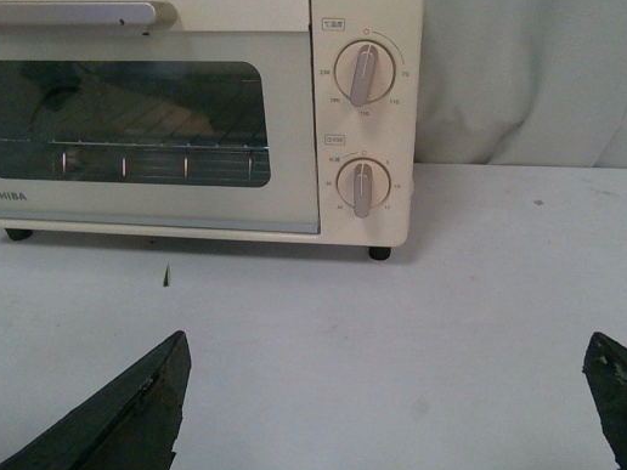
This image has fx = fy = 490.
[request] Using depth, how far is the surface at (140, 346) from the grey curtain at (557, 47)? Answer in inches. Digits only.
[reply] 17.5
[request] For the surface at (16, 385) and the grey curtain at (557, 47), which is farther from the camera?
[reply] grey curtain at (557, 47)
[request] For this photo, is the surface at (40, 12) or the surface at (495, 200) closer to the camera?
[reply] surface at (40, 12)
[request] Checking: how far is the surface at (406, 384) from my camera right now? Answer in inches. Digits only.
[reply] 11.0
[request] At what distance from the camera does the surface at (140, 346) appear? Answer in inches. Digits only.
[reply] 12.3
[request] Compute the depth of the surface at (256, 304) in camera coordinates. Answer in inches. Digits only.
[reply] 13.5
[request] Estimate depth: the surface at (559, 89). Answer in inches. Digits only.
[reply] 18.5
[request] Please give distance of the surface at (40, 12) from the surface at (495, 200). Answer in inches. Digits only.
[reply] 15.4
